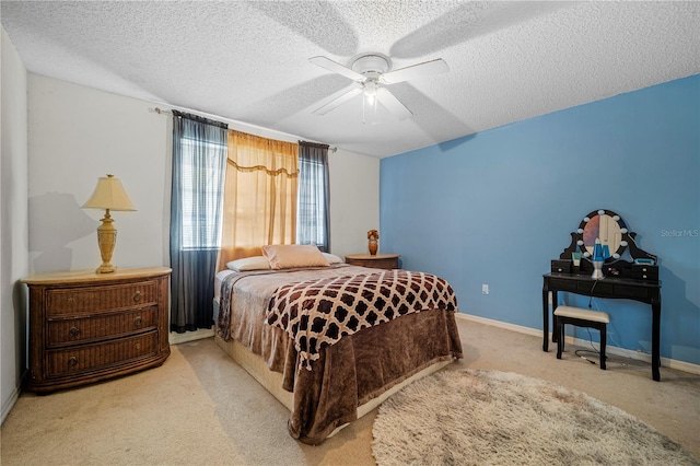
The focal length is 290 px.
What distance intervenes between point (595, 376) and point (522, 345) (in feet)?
2.33

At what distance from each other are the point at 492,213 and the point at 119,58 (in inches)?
158

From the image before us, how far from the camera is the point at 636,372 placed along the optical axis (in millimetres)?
2436

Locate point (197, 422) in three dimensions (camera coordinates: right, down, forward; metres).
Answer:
(-0.93, 1.16, 1.79)

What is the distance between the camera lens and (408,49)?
6.77 feet

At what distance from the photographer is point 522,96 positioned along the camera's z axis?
2842 millimetres

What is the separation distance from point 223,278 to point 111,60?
78.1 inches

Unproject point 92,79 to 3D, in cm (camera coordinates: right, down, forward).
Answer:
(-221, -132, 251)

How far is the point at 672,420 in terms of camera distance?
5.91 feet

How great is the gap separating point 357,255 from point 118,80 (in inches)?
131

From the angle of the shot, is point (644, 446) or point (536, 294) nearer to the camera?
point (644, 446)

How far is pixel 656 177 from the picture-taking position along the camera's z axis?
8.70 ft

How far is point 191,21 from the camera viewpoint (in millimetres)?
1813

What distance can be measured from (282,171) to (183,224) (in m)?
1.36

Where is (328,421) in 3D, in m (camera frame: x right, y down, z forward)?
(-0.12, 1.05, 1.64)

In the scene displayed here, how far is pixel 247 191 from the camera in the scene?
141 inches

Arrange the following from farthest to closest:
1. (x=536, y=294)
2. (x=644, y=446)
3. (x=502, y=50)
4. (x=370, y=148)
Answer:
(x=370, y=148) → (x=536, y=294) → (x=502, y=50) → (x=644, y=446)

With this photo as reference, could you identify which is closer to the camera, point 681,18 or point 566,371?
point 681,18

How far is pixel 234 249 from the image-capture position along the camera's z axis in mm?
3457

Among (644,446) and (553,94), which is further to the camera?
(553,94)

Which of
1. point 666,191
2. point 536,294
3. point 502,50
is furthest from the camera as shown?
point 536,294

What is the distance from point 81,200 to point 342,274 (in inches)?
95.9

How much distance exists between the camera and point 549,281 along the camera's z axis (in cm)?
287
